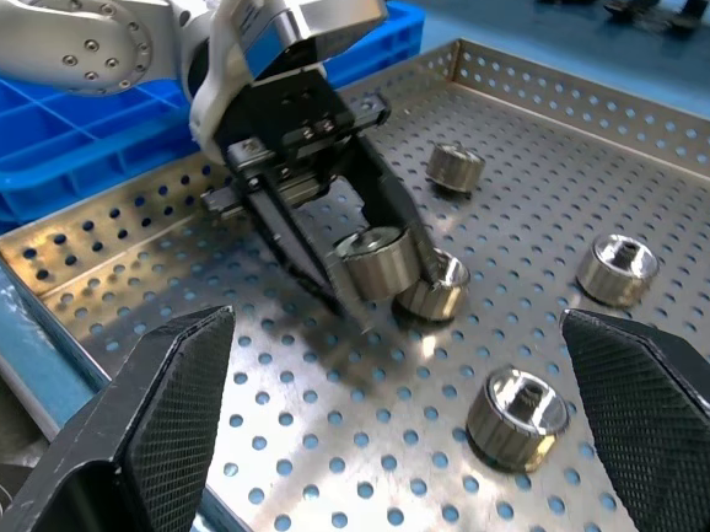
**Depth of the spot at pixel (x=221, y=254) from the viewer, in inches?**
Approximately 11.0 in.

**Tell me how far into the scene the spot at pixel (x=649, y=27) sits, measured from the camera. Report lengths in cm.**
65.2 cm from the camera.

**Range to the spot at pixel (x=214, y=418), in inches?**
I'd say 3.4 in.

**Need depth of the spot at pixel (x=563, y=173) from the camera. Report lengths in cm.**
It's about 36.4 cm away.

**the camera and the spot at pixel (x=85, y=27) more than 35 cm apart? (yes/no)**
No

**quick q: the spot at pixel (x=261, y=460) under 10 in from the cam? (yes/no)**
Yes

